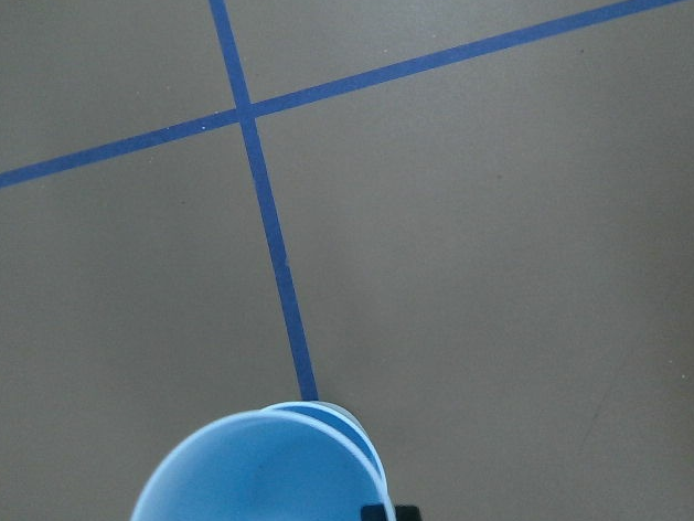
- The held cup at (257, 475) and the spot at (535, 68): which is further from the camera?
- That's the spot at (535, 68).
